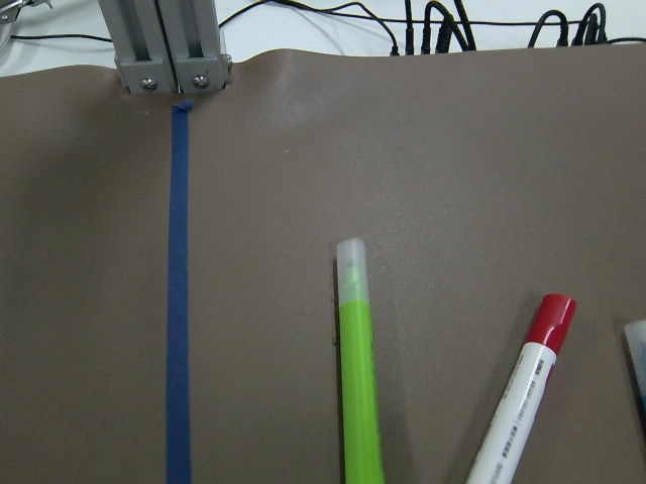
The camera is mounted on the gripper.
Operator: Please tell me the depth of the point at (10, 414) as seen from the camera. In millimetres, please. Use a full sentence.
Robot: The range from the camera to the point at (10, 414) is 201 millimeters.
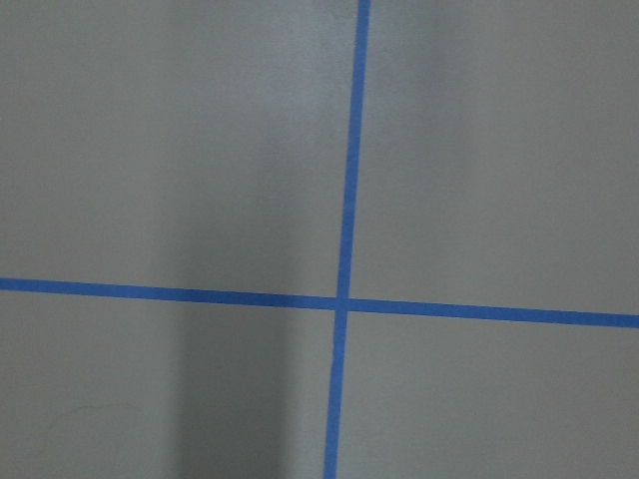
Operator: Please tell me the depth of the point at (140, 37) as seen from the camera. In millimetres, please. Use a full sentence.
Robot: The range from the camera to the point at (140, 37) is 388 millimeters.
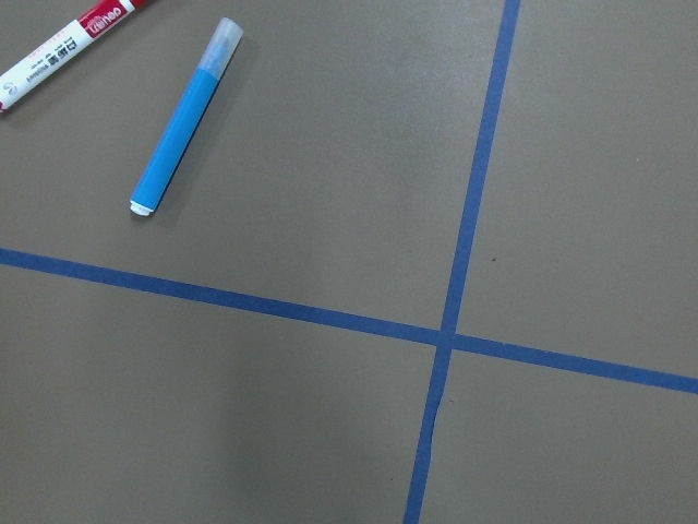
Operator: Please tell me the depth of the point at (629, 74) as seen from the camera. In millimetres, please. Use a full sentence.
Robot: The range from the camera to the point at (629, 74) is 328 millimeters.
